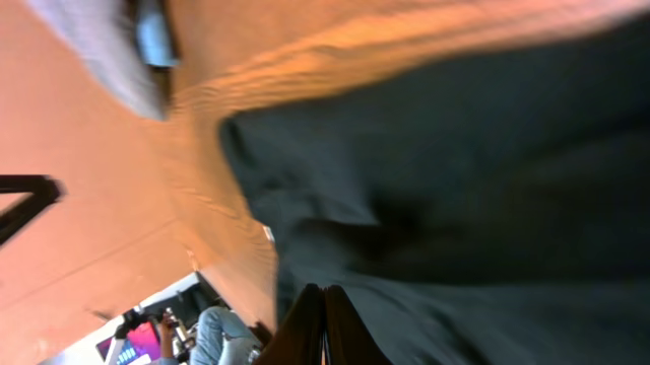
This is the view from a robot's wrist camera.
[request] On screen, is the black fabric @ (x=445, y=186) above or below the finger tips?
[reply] In the image, the black fabric @ (x=445, y=186) is above the finger tips.
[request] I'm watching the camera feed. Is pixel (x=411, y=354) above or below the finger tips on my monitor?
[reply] In the image, pixel (x=411, y=354) is below the finger tips.
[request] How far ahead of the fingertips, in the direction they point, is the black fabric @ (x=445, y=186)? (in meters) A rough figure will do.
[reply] I'd say 0.07 meters.
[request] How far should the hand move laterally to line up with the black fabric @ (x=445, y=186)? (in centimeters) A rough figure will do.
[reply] Around 6 centimeters right.
